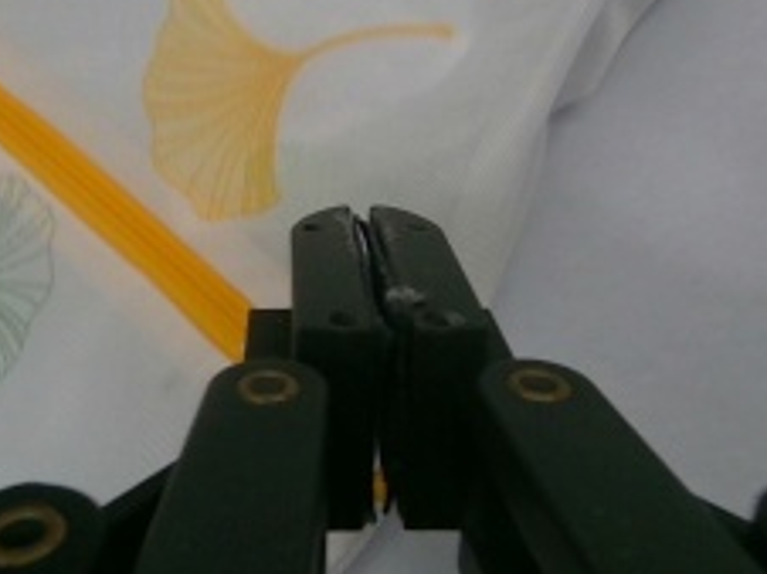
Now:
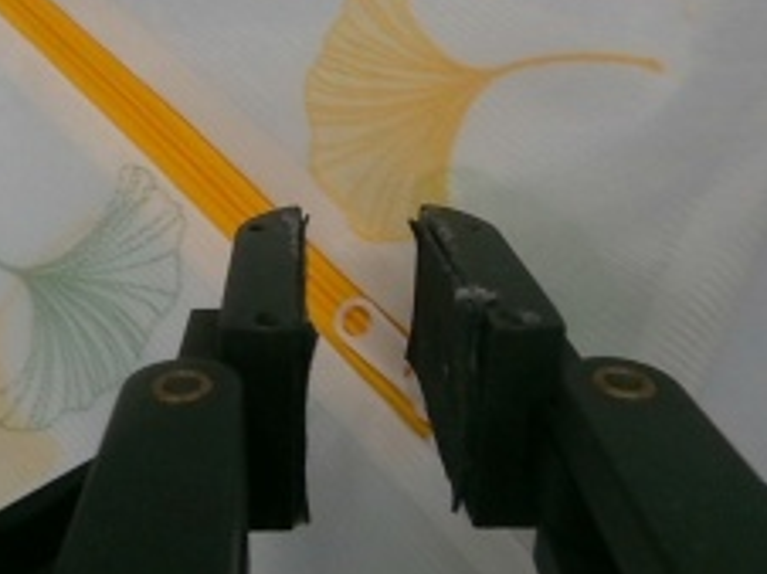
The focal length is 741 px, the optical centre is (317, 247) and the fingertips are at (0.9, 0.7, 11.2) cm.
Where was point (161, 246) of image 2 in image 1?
[36, 245]
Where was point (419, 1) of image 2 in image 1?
out of view
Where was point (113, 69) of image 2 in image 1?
out of view
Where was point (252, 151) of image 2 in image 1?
[108, 149]
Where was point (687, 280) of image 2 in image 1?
[473, 217]
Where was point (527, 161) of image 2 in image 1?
[339, 132]
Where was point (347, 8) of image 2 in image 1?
[173, 9]
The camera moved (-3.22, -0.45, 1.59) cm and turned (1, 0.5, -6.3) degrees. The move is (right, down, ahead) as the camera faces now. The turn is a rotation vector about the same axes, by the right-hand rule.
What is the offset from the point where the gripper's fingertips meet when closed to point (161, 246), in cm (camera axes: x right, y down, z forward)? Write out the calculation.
Match in image 1: (36, 245)
Lens distortion: small
Without the rotation = (36, 245) rotated by (-1, -0.5, 6.3) degrees = (30, 227)
Shift in x = 30 − 161 = -131 px
Pixels from centre = 30 − 317 = -287 px
Depth = (focal length × move right − pixels from centre × move ahead) / shift = (741 × (-3.22) − (-287) × 1.59) / (-131) = (-2386.02 − (-456.33)) / (-131) = -1929.69 / (-131) = 14.7 cm
Right of the camera = (x − centre x) × depth / focal length = (161 − 317) × 14.7 / 741 = -3.1 cm
Down from the camera = (y − centre y) × depth / focal length = (246 − 247) × 14.7 / 741 = 0.0 cm
From the fingertips = (right, down, depth) − fingertips = (-3.1, 0.0, 14.7) − (0.9, 0.7, 11.2) = (-4.0, -0.7, 3.5) cm
Between the fingers? no
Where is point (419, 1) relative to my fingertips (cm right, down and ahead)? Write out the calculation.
Match in image 1: out of view, so can't triangulate
Depth by eye ≈ 14.9 cm
Right of the camera = (x − centre x) × depth / focal length = (419 − 317) × 14.9 / 741 = 2.1 cm
Down from the camera = (y − centre y) × depth / focal length = (1 − 247) × 14.9 / 741 = -4.9 cm
From the fingertips = (right, down, depth) − fingertips = (2.1, -4.9, 14.9) − (0.9, 0.7, 11.2) = (1.2, -5.6, 3.7) cm
Between the fingers? no
